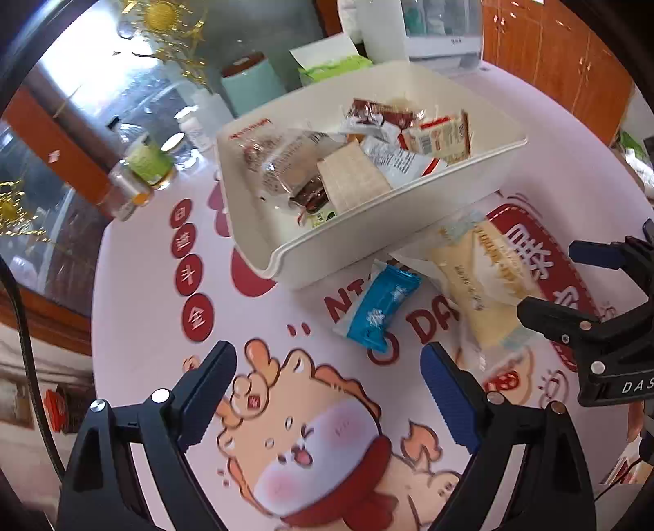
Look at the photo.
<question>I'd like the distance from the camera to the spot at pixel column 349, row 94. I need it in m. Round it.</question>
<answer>0.30 meters</answer>
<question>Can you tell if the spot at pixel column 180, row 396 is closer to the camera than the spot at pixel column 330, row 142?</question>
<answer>yes</answer>
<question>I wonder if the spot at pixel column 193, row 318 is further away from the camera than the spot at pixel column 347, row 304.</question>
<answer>yes</answer>
